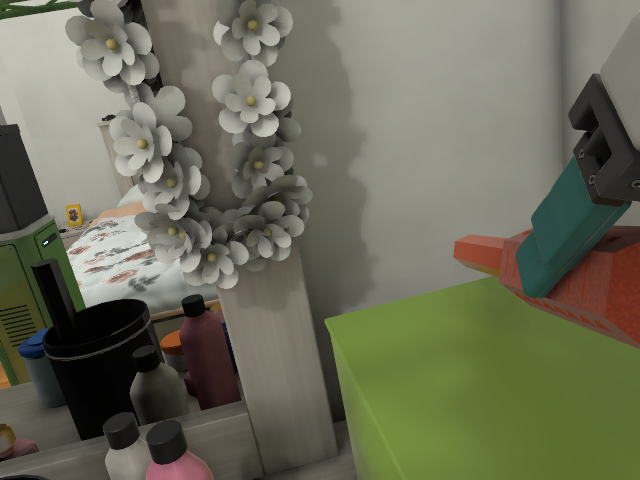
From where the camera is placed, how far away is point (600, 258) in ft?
0.69

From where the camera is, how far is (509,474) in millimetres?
252

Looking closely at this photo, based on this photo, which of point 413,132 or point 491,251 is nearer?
point 491,251

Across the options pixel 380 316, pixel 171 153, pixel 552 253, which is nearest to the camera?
pixel 552 253

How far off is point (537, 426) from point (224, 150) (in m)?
0.32

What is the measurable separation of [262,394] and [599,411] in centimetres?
31.9

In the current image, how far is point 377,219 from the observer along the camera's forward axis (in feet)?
1.80

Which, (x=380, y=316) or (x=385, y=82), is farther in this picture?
(x=385, y=82)

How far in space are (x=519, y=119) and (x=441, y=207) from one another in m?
0.13

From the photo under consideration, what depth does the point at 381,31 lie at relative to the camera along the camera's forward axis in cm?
49.4

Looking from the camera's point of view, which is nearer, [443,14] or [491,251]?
[491,251]

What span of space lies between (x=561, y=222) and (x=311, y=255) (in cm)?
35.6

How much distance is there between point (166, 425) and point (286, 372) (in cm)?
15.3

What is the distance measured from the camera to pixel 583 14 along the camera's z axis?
0.49 m

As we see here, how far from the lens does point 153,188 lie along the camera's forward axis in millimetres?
370

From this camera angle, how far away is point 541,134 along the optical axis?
1.820ft

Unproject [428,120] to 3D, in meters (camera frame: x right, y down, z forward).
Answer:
(0.118, -0.130, 0.528)

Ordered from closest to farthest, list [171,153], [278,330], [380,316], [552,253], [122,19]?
[552,253] < [122,19] < [171,153] < [380,316] < [278,330]

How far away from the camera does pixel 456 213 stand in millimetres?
564

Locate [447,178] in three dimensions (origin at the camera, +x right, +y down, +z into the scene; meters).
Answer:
(0.145, -0.070, 0.550)

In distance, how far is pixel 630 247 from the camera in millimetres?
200

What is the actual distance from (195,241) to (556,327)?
28.8 centimetres

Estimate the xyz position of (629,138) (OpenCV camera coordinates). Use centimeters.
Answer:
(10.6, -3.5, 16.5)
